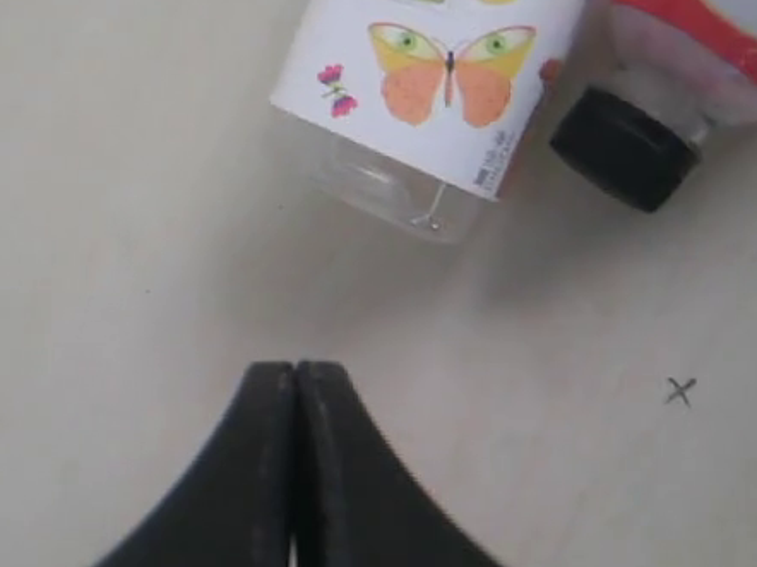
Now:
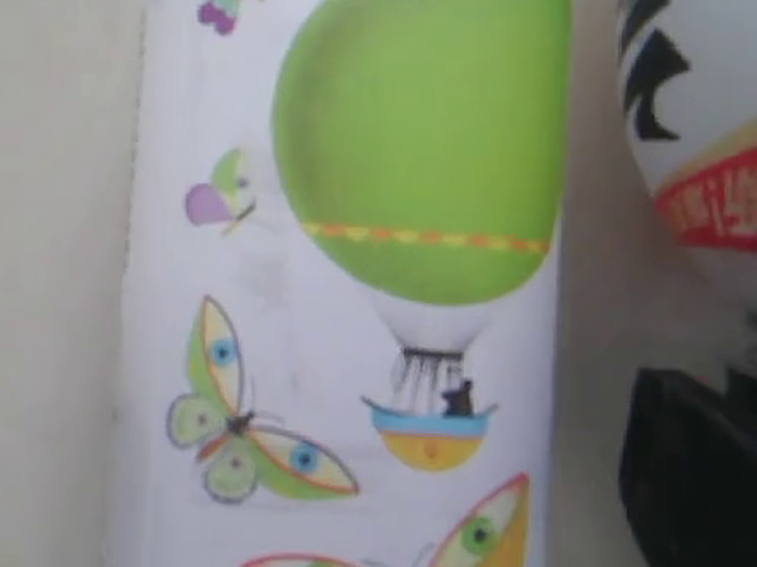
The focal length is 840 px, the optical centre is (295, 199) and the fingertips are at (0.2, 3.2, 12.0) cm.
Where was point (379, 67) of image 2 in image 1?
out of view
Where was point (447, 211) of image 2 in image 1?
out of view
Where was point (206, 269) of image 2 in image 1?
out of view
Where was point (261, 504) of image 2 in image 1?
out of view
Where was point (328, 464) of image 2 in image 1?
out of view
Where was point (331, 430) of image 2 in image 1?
out of view
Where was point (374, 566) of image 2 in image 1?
[436, 41]
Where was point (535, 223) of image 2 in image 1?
out of view
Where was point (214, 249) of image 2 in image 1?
out of view
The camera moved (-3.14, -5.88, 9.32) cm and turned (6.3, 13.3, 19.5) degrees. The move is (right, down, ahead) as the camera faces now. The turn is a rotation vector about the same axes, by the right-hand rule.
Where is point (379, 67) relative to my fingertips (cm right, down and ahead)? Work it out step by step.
Same point in image 1: out of view, so can't triangulate
Depth by eye ≈ 10.3 cm
Right of the camera = (x − centre x) × depth ÷ focal length = (379 − 295) × 10.3 ÷ 840 = 1.0 cm
Down from the camera = (y − centre y) × depth ÷ focal length = (67 − 199) × 10.3 ÷ 840 = -1.6 cm
From the fingertips = (right, down, depth) − fingertips = (1.0, -1.6, 10.3) − (0.2, 3.2, 12.0) = (0.8, -4.8, -1.7) cm
Would closing now pinch that exact spot? no
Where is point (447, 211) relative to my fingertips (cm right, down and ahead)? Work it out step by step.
Same point in image 1: out of view, so can't triangulate
Depth by eye ≈ 10.2 cm
Right of the camera = (x − centre x) × depth ÷ focal length = (447 − 295) × 10.2 ÷ 840 = 1.8 cm
Down from the camera = (y − centre y) × depth ÷ focal length = (211 − 199) × 10.2 ÷ 840 = 0.1 cm
From the fingertips = (right, down, depth) − fingertips = (1.8, 0.1, 10.2) − (0.2, 3.2, 12.0) = (1.6, -3.1, -1.8) cm
Would closing now pinch that exact spot? no
